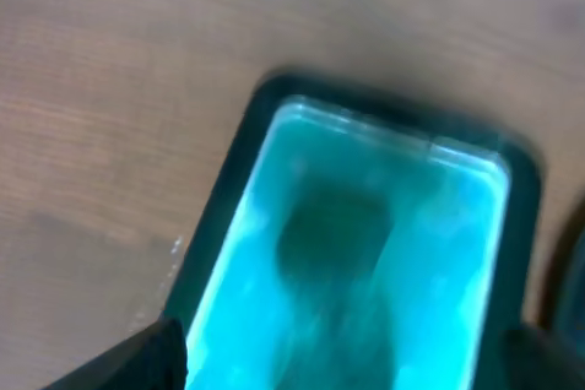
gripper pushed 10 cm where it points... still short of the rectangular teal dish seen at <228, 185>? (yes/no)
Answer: Yes
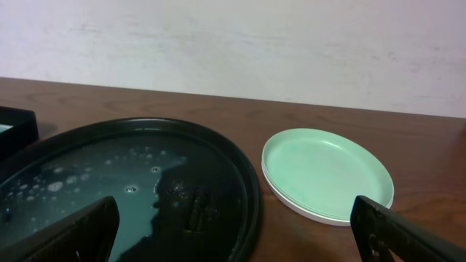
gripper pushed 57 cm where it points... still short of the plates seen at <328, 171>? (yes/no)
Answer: No
